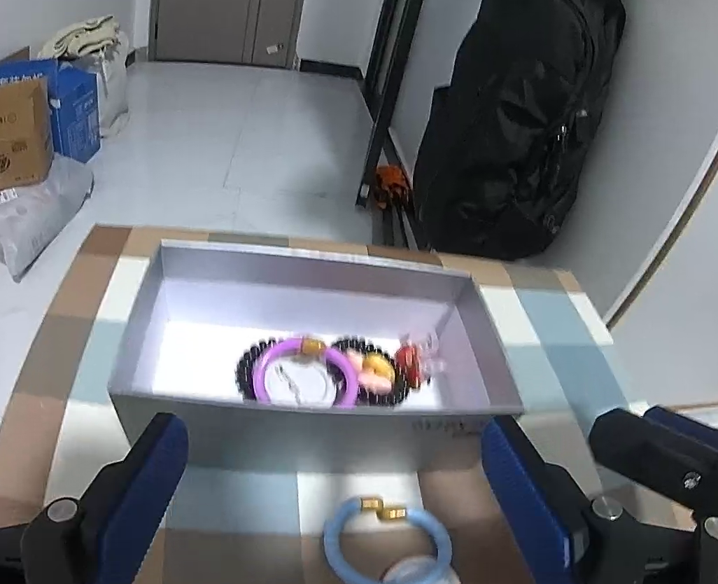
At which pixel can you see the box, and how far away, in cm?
(305,435), 17.1 cm

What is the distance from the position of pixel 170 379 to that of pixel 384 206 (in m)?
1.01

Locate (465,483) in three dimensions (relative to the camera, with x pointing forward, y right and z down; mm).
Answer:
(213, 59, 103)

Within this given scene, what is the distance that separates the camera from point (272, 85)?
6.338 feet

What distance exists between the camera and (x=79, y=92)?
935 mm

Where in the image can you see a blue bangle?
(388, 547)

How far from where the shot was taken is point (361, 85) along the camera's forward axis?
2.18 meters

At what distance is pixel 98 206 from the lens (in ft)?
3.18

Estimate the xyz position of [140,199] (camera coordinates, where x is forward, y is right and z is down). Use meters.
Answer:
(1.032, -0.580, -0.252)

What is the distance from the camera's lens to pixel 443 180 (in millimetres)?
571

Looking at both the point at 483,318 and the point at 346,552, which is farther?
the point at 483,318

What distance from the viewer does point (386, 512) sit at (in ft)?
0.61

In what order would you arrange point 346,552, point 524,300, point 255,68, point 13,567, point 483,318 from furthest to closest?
point 255,68, point 524,300, point 483,318, point 346,552, point 13,567

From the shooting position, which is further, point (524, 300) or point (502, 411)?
point (524, 300)

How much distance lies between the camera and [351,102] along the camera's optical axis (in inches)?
76.64

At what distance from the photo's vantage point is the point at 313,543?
0.570 feet

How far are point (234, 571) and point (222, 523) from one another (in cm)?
2.4

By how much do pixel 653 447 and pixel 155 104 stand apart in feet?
6.22

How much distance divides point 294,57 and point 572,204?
2133 mm
